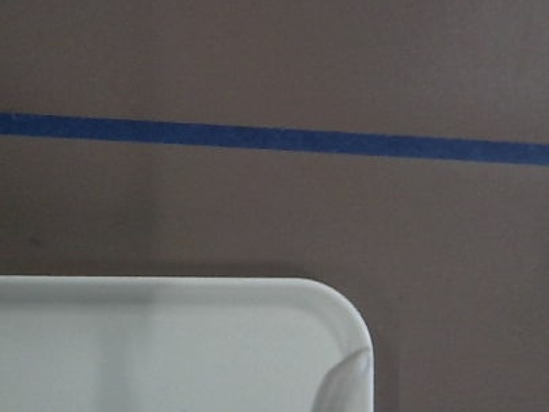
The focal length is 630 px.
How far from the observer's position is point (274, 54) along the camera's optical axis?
0.291 m

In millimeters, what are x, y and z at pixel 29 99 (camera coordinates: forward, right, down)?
(279, -109, -47)

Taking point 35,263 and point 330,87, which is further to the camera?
point 330,87

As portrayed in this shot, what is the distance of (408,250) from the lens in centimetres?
28.2

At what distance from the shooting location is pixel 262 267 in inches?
10.86

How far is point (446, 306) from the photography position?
0.280 m

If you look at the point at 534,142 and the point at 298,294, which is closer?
the point at 298,294

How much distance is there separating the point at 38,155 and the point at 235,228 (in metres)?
0.092

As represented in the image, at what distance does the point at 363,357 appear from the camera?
26.6 centimetres

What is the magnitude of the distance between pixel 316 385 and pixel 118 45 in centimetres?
17.4

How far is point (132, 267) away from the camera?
0.271 metres

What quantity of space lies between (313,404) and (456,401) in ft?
0.207

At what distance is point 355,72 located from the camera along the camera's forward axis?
293mm

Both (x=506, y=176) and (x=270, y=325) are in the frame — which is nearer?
(x=270, y=325)

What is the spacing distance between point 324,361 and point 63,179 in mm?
138

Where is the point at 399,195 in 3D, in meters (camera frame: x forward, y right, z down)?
(0.286, 0.056, -0.005)

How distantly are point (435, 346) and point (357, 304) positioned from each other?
1.54 inches

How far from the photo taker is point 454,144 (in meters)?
0.291

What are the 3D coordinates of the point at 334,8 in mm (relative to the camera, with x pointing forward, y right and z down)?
(296, 28, -92)

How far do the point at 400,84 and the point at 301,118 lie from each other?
1.92 inches

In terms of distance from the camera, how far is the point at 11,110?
277mm
